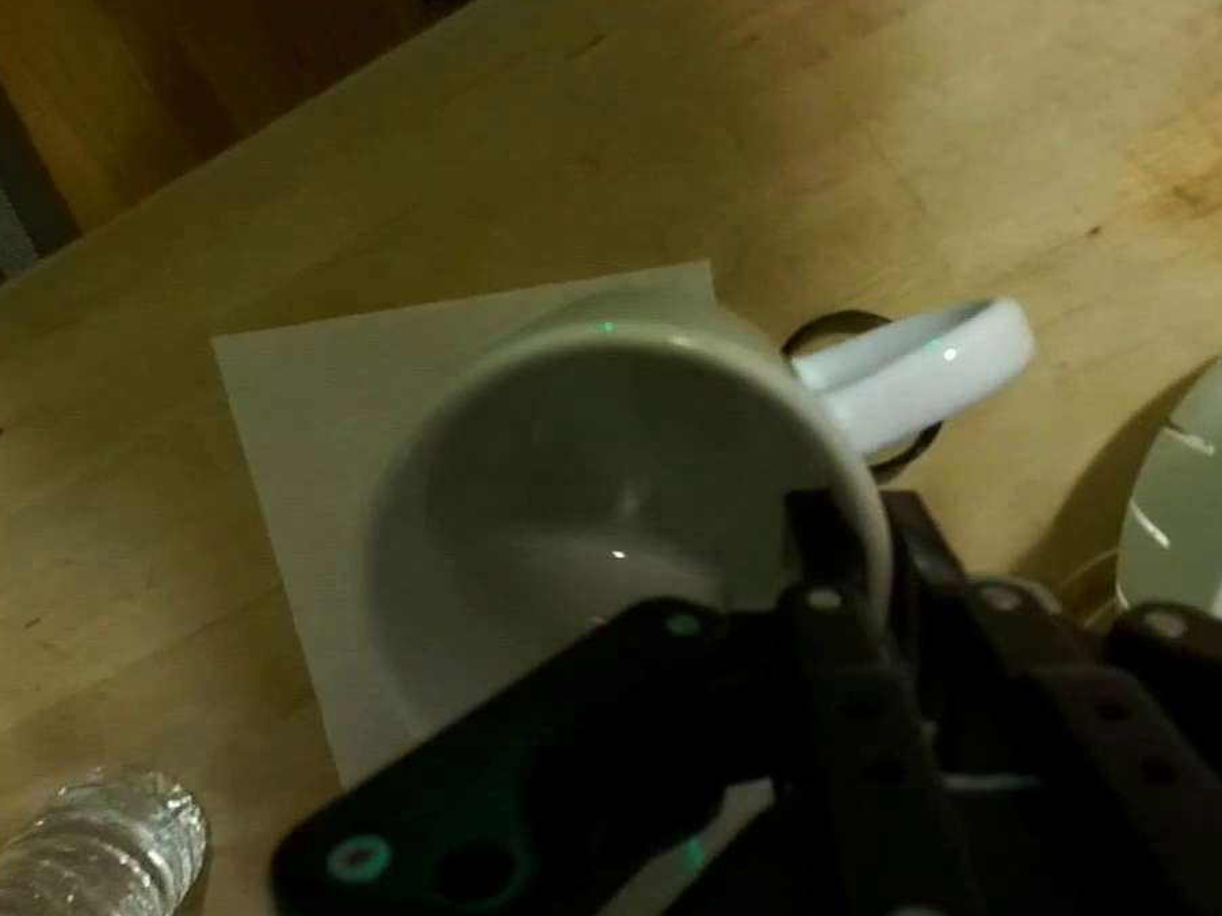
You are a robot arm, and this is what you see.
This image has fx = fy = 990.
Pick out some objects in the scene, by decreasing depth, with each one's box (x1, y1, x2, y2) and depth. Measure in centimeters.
white paper sheet: [214, 262, 713, 786], 35.5 cm
black ring: [782, 309, 942, 484], 34.9 cm

